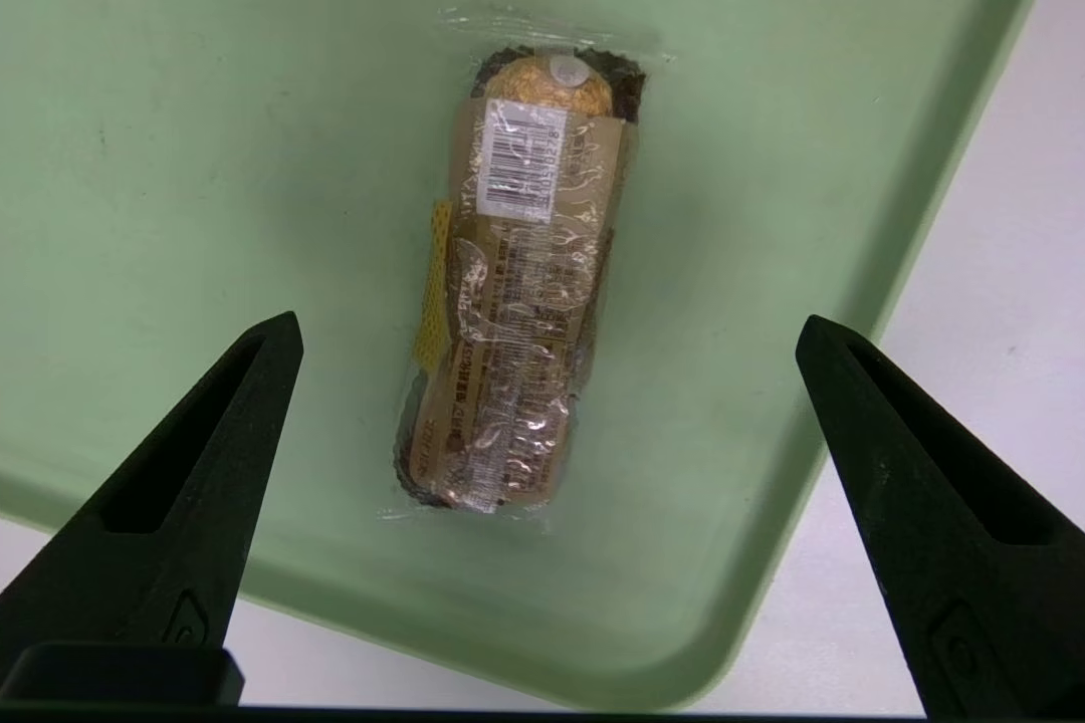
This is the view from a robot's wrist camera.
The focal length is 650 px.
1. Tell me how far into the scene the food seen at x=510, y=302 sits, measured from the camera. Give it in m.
The depth is 0.154 meters.
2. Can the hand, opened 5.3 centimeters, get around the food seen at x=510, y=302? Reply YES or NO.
YES
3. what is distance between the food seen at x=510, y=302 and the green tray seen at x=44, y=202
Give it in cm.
15.0 centimeters
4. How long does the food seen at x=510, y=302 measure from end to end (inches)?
My estimate is 4.5 inches.
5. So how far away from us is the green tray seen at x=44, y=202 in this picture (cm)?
The depth is 19.6 centimeters.
